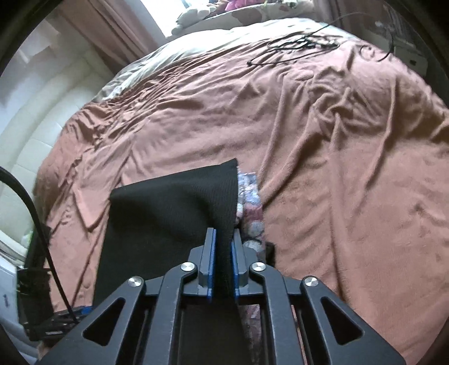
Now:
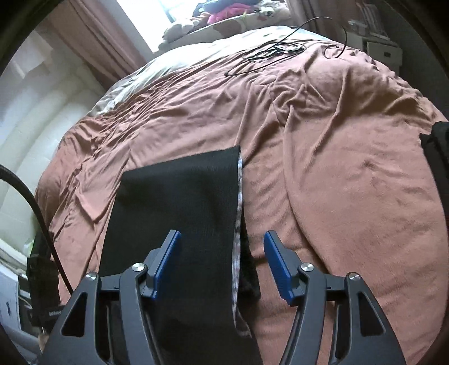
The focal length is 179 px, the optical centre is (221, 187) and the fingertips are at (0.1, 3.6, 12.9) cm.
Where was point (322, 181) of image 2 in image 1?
[374, 227]
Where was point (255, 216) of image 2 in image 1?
[290, 268]
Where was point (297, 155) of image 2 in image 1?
[347, 186]
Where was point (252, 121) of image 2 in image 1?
[289, 126]
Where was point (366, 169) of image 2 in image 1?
[416, 214]
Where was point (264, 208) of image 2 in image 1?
[303, 259]
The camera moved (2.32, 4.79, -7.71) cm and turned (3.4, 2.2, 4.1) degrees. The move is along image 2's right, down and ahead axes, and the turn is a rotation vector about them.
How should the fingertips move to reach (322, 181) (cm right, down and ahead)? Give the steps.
In image 1: (374, 227)
Lens distortion: too large to triangulate
Depth by eye ≈ 21.7 cm
Right of the camera ≈ 13.8 cm
Down from the camera ≈ -0.9 cm
Offset = (right, down, depth) - fingertips = (13.8, -0.9, 21.7) - (0.1, 3.6, 12.9) = (13.7, -4.5, 8.8) cm
Between the fingers? no
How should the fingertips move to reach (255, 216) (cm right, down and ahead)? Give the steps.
In image 1: (290, 268)
Lens distortion: too large to triangulate
Depth by eye ≈ 23.4 cm
Right of the camera = (x - centre x) × depth / focal length = (255 - 221) × 23.4 / 179 = 4.4 cm
Down from the camera = (y - centre y) × depth / focal length = (216 - 187) × 23.4 / 179 = 3.8 cm
Offset = (right, down, depth) - fingertips = (4.4, 3.8, 23.4) - (0.1, 3.6, 12.9) = (4.3, 0.2, 10.5) cm
Between the fingers? no
